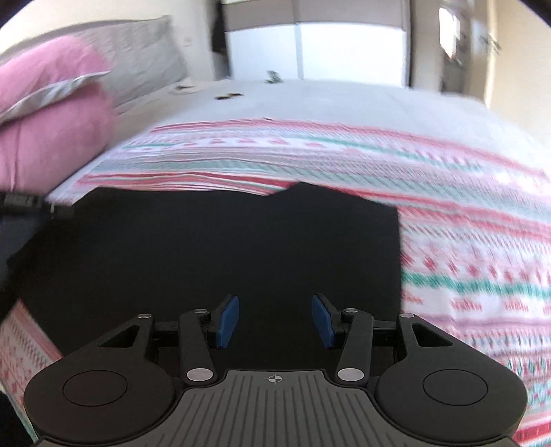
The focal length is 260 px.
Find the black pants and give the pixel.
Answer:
(224, 240)

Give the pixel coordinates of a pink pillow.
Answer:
(44,127)

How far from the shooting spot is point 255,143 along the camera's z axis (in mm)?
483

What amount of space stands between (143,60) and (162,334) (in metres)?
1.783

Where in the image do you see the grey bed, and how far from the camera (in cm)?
(310, 99), 80.0 cm

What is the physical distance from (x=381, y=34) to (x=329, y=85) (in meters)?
1.069

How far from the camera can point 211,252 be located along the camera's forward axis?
0.849 ft

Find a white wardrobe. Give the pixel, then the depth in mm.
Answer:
[320,44], 1629 mm

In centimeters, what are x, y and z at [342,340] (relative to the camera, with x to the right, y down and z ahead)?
(2.3, 3.7, 8.7)

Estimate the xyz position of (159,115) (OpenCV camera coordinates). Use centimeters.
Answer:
(-47.5, -49.2, 84.7)

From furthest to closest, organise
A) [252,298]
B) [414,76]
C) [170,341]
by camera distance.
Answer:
[414,76] > [252,298] > [170,341]

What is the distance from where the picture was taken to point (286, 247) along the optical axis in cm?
26.0

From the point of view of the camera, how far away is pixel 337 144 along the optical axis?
18.49 inches

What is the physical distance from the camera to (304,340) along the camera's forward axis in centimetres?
18.7

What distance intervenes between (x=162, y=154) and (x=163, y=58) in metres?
1.447

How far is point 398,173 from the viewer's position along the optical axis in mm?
380

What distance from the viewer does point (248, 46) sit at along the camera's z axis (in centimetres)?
180.0

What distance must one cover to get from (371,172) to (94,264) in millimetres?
417

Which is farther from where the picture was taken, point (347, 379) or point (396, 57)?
point (396, 57)

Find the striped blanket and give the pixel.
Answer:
(465,261)

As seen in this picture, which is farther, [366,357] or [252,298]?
[252,298]

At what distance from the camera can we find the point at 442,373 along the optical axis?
5.0 cm
